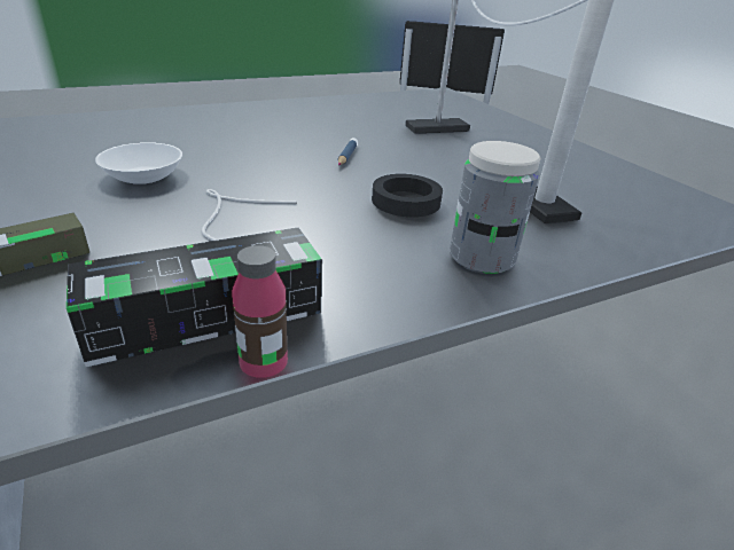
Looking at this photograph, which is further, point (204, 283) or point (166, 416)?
point (204, 283)

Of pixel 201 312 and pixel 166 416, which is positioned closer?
pixel 166 416

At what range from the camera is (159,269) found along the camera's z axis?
1.484 feet

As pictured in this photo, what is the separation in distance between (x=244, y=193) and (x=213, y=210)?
7.1 centimetres

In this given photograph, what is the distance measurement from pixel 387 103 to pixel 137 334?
98.1cm

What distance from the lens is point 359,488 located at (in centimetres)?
121.8

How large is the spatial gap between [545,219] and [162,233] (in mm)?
532

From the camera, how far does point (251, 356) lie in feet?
1.401

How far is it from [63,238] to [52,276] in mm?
47

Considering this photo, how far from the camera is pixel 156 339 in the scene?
1.482ft

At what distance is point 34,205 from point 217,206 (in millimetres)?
252

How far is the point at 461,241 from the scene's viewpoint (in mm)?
600

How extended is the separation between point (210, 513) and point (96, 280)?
89.8 cm

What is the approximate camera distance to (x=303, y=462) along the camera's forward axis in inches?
49.92

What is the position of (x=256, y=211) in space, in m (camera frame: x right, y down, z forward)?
(-0.159, -0.092, 0.711)

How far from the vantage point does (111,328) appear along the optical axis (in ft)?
1.398

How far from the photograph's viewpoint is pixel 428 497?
1211 millimetres

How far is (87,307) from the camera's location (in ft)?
1.334

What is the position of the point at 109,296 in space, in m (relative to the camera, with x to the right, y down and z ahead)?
(-0.218, 0.018, 0.415)

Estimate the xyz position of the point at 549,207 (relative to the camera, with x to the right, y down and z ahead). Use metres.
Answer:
(0.270, -0.099, 0.746)
